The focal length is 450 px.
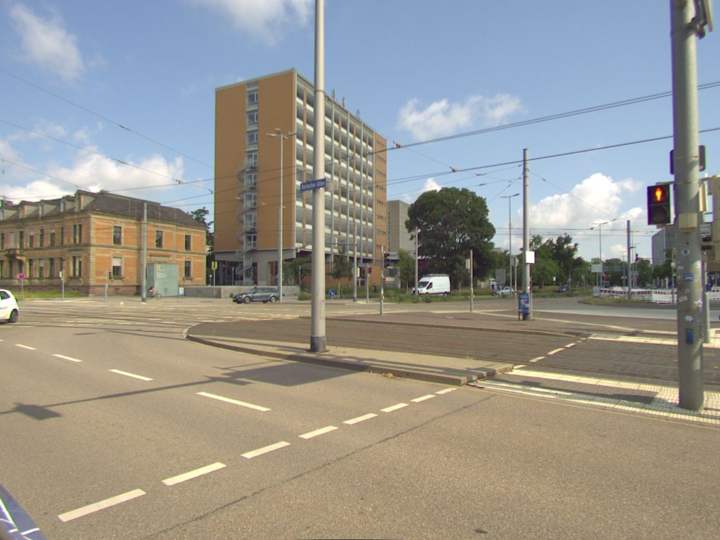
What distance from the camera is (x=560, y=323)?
18.6 metres

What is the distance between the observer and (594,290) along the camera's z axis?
6938 cm

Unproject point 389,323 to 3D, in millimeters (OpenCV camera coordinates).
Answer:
(1234, 2182, 18858)

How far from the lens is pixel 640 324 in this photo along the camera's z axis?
1767cm

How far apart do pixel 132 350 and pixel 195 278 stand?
208ft

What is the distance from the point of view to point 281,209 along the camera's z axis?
7756 centimetres

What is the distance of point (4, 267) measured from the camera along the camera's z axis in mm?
67048

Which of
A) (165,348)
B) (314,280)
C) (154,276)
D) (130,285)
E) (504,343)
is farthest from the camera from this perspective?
(314,280)

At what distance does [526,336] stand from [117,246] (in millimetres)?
57888

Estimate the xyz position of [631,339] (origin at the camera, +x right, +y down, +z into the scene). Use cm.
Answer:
(822, 203, 1381)

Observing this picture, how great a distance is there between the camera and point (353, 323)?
19.2 meters

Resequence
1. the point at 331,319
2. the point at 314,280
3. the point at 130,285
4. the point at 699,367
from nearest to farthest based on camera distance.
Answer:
the point at 699,367, the point at 331,319, the point at 130,285, the point at 314,280

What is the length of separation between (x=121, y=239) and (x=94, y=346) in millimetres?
54513

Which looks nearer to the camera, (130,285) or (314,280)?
(130,285)

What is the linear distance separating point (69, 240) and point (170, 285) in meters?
15.9

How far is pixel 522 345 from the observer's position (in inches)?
491

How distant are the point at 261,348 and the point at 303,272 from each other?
64.6m

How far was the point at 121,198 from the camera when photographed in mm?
61737

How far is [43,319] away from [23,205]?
57.5m

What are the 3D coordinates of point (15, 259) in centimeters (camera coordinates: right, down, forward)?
(-5031, -148, 6434)

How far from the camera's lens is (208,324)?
1809 centimetres

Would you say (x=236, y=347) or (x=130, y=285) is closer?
(x=236, y=347)

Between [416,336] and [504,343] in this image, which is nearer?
[504,343]
